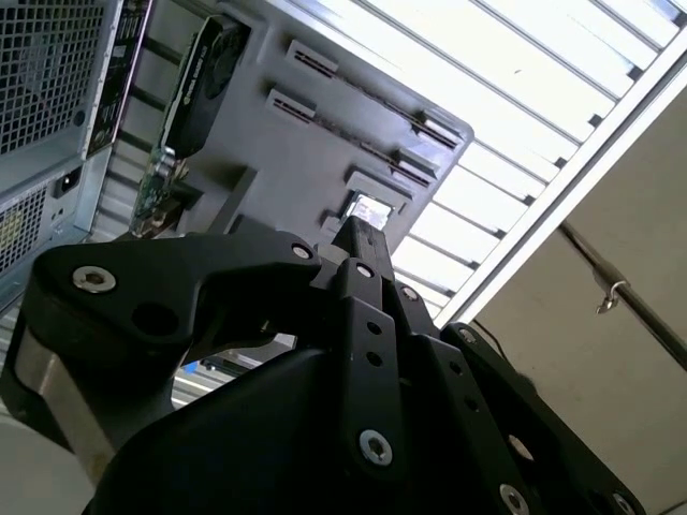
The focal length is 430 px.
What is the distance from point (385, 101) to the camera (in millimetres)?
328

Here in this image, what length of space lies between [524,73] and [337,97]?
0.145 metres

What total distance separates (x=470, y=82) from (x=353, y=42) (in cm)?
9.5

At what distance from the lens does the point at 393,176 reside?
360 mm

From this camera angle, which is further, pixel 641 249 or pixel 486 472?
pixel 641 249

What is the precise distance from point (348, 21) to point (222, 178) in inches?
6.28

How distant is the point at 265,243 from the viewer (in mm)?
106

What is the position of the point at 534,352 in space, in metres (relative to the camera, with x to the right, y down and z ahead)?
(0.714, 0.357, 1.574)

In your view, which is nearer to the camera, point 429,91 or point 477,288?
point 429,91

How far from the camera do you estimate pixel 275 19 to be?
300 mm

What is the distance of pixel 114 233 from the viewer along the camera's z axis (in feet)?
1.318

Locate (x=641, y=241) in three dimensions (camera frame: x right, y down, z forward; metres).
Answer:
(0.931, -0.046, 1.309)

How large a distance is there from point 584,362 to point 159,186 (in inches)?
68.26

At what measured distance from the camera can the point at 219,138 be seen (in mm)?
344

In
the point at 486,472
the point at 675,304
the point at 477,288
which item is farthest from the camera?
the point at 675,304

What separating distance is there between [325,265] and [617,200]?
4.549 ft

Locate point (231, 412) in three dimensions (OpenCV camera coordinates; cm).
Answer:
(-1.7, 2.4, 6.6)

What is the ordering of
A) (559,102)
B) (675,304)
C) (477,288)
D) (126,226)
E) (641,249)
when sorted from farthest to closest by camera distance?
(675,304)
(641,249)
(477,288)
(126,226)
(559,102)

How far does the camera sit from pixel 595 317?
1.485 meters

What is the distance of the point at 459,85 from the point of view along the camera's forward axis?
32.8 cm

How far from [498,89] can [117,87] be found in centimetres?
28.6

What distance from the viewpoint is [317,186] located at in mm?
366

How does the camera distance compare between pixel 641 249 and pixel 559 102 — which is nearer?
pixel 559 102
